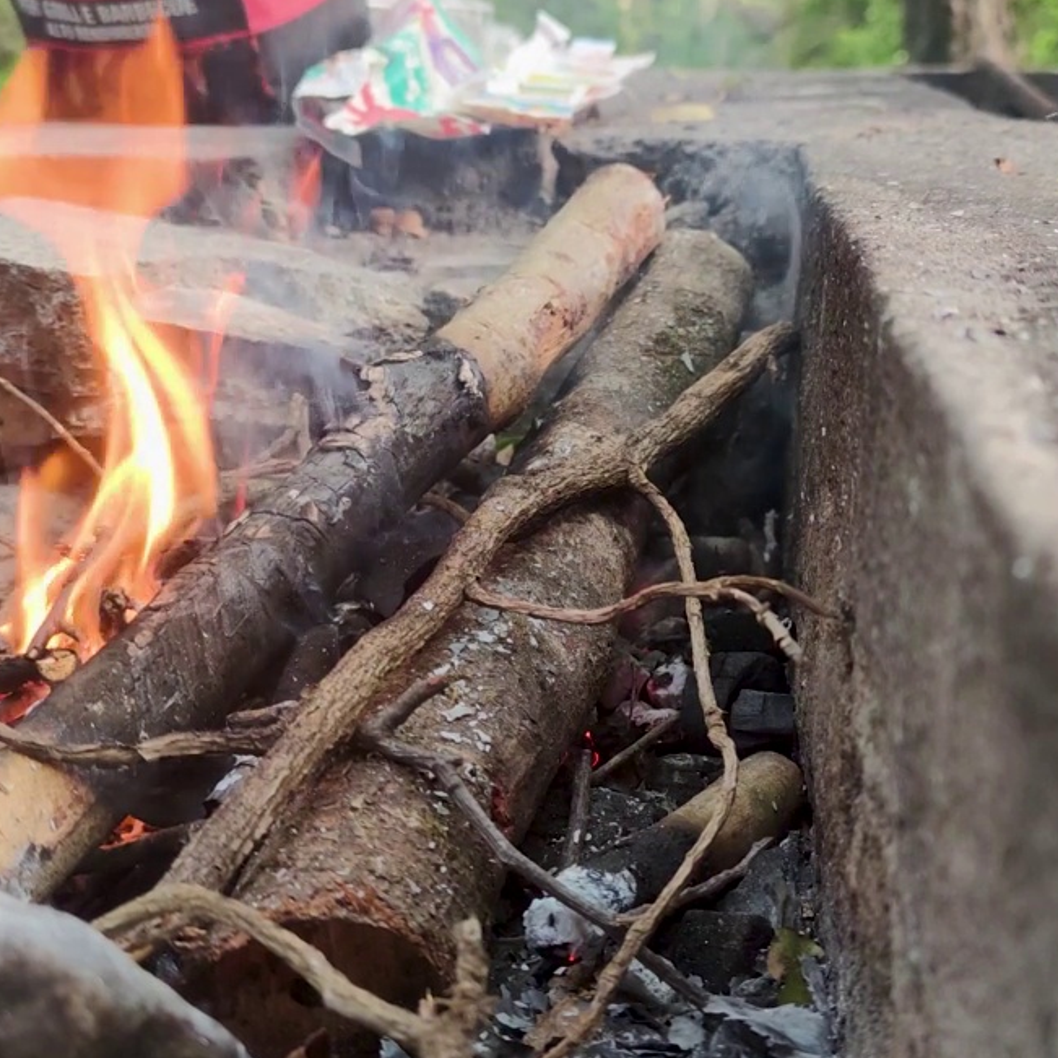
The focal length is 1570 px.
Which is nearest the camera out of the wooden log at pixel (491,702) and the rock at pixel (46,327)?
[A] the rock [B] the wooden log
B
